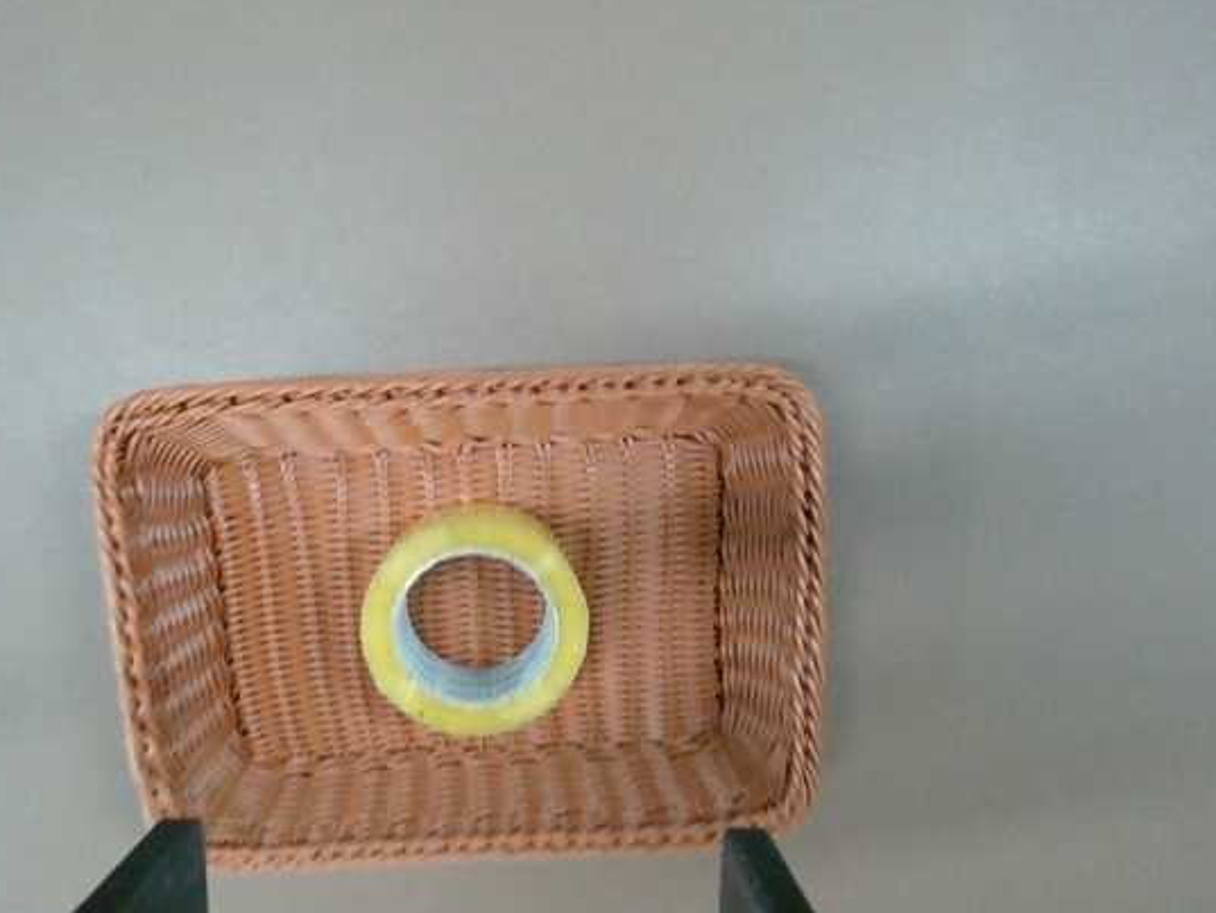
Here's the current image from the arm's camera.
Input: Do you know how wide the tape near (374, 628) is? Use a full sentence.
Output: The width across the tape near (374, 628) works out to 11.3 centimeters.
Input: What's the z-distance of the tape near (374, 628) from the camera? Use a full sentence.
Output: In this image, the depth of the tape near (374, 628) is roughly 43.2 centimeters.
